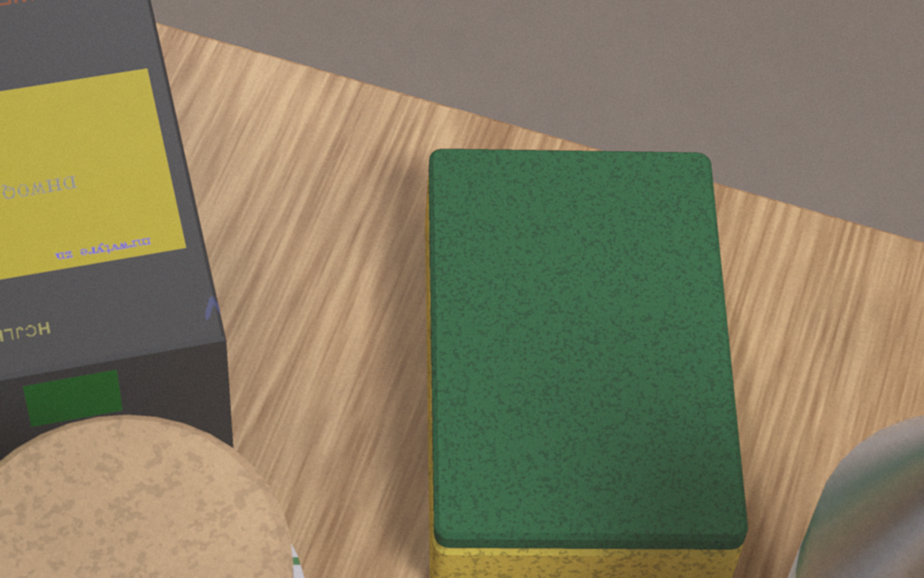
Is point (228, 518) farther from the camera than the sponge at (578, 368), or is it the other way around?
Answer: the sponge at (578, 368)
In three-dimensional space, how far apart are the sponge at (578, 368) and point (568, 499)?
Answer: 3 centimetres
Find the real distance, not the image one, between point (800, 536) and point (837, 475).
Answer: 12 centimetres
